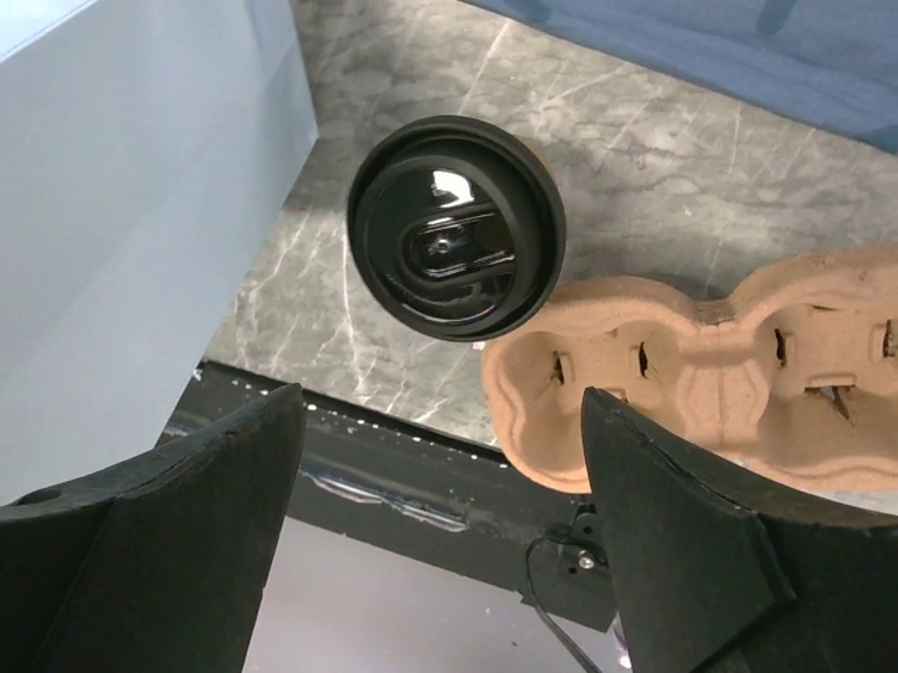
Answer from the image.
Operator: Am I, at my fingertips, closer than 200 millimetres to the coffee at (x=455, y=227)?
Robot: Yes.
